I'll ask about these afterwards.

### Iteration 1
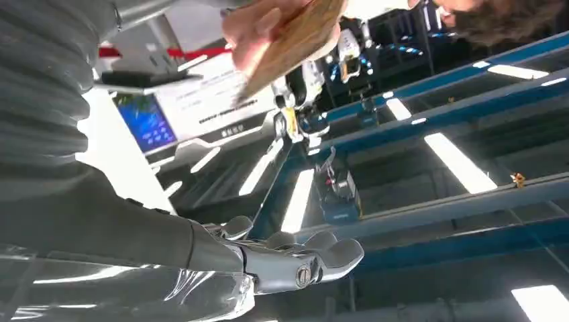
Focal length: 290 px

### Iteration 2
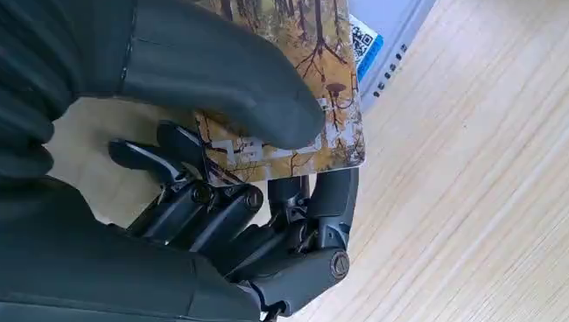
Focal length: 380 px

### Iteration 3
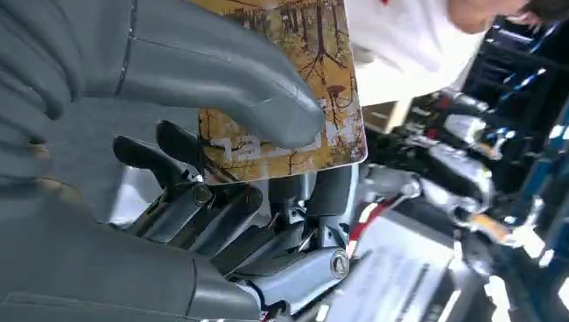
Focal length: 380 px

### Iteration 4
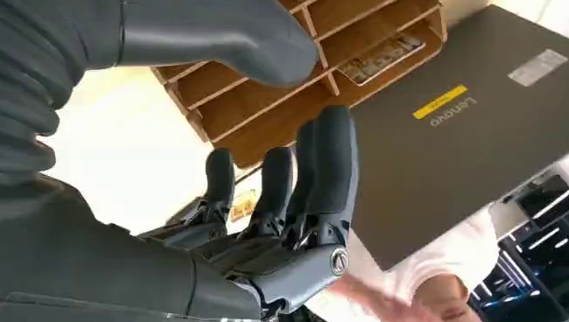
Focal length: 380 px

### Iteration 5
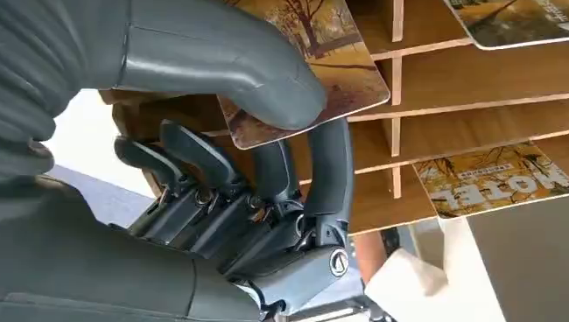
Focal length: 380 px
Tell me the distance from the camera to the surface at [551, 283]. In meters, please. Roughly 0.24 metres.
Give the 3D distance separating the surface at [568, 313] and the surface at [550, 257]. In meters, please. Roughly 0.04 metres.
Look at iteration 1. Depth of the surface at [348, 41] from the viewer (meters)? Roughly 3.83 metres.
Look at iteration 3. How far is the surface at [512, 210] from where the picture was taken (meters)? Roughly 1.91 metres.
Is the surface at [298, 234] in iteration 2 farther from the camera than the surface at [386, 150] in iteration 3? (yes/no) No.
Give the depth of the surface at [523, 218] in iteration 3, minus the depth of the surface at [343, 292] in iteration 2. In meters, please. 1.66 metres.
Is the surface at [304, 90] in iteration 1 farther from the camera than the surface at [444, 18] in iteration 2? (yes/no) Yes.
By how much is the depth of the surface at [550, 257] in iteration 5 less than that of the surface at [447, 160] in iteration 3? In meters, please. 1.66 metres.
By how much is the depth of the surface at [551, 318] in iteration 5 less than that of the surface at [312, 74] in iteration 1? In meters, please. 1.73 metres.
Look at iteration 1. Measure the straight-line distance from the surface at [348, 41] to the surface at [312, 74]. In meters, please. Roughly 2.23 metres.
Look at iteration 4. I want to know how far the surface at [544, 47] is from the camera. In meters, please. Roughly 0.44 metres.
